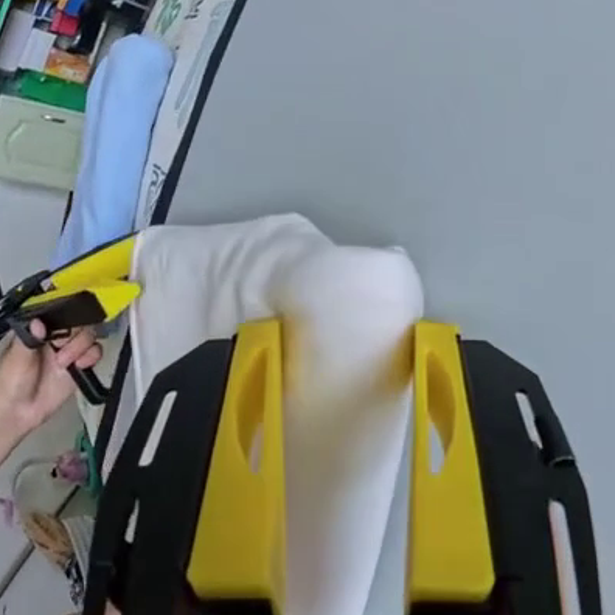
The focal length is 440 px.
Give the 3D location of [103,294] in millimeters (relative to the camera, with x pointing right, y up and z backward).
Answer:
(-133, 10, -269)

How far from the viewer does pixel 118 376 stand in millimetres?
417

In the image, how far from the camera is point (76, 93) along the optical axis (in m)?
1.854

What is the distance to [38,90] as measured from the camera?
1.699 meters

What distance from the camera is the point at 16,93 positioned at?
164.3cm

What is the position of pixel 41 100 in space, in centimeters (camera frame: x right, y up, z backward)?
(-123.3, 95.7, -170.4)

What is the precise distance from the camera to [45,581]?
1.092 meters

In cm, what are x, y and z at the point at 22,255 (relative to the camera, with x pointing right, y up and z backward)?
(-179.9, 34.7, -245.1)

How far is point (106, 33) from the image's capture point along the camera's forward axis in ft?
6.364

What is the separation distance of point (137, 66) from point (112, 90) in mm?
35

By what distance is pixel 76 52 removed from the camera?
1.862m

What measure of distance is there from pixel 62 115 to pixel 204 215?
6.325 feet

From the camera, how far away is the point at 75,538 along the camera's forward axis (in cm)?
97.5

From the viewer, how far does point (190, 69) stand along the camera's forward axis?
38.8 centimetres
